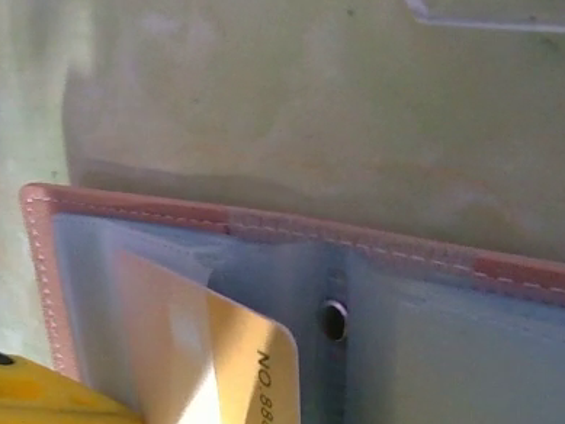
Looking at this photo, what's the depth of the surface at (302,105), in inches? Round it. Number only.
3

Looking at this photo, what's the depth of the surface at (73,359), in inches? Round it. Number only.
5

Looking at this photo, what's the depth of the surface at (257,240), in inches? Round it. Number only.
4

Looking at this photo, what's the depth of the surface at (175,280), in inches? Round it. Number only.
4

